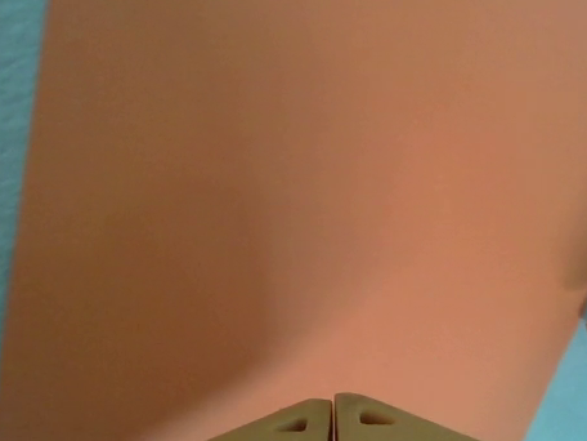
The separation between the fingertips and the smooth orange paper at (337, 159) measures 4.8 centimeters.
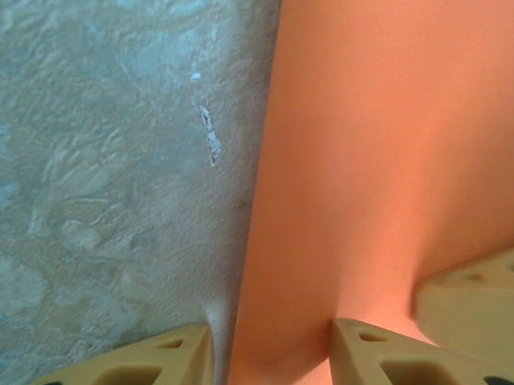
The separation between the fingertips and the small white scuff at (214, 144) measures 5.0 centimeters.
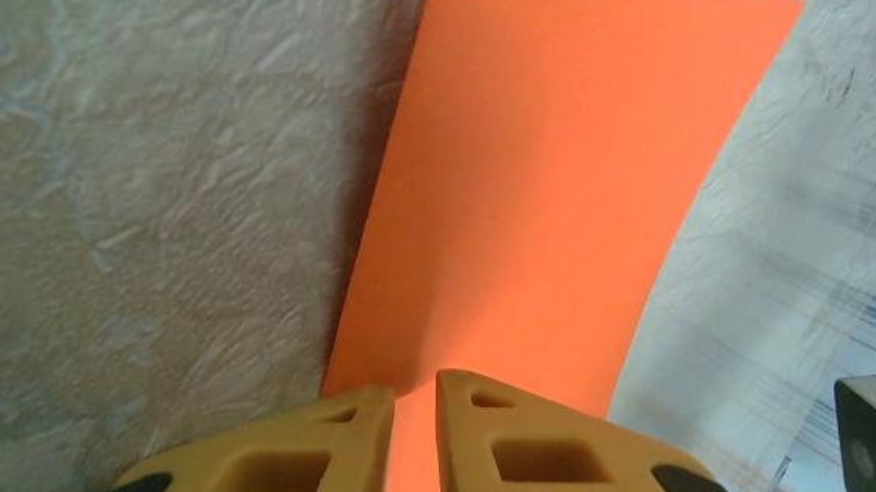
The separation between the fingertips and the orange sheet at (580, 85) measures 5.4 centimeters.
